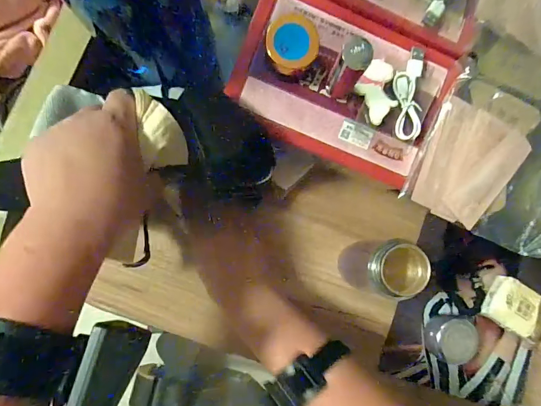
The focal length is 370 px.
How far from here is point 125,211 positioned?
320 mm

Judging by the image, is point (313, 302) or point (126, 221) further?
point (313, 302)

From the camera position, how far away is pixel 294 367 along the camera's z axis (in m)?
0.323

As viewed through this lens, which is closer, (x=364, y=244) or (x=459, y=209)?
(x=459, y=209)

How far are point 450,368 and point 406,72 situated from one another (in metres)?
0.353

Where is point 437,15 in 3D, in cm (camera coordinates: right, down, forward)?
(15.5, -17.3, 34.8)

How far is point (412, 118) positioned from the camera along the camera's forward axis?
1.119 feet

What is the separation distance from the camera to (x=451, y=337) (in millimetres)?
413

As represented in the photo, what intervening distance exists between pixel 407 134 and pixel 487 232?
13.2 centimetres

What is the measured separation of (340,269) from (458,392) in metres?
0.210

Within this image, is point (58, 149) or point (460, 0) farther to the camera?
point (460, 0)

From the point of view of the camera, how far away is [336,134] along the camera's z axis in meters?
0.348

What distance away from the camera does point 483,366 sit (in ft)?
1.449

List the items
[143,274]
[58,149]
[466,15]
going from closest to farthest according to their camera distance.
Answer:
[58,149] < [466,15] < [143,274]

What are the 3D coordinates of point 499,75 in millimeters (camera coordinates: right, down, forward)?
(222, -123, 355)

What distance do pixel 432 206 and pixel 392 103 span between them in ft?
0.340

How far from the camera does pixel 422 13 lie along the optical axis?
35.0cm

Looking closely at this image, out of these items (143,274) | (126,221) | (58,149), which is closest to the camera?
(58,149)

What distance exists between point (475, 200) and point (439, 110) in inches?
3.65

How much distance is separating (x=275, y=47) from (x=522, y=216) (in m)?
0.287

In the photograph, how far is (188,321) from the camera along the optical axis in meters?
0.432

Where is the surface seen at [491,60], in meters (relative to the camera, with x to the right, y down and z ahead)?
(0.212, -0.136, 0.353)

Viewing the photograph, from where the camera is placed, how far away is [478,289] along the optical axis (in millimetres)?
446
